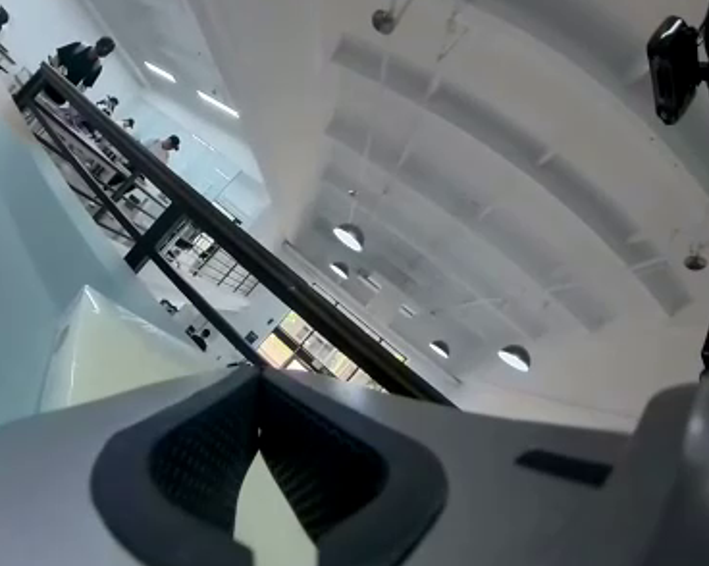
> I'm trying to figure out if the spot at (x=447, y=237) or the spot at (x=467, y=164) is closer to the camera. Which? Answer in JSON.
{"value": "spot at (x=467, y=164)"}
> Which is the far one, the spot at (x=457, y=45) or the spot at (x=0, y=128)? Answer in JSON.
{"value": "spot at (x=457, y=45)"}
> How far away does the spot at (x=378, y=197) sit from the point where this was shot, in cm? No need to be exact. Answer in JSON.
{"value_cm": 480}
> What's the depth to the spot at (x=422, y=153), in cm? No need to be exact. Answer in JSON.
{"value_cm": 359}
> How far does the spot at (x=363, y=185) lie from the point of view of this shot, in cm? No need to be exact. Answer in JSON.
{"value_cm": 476}
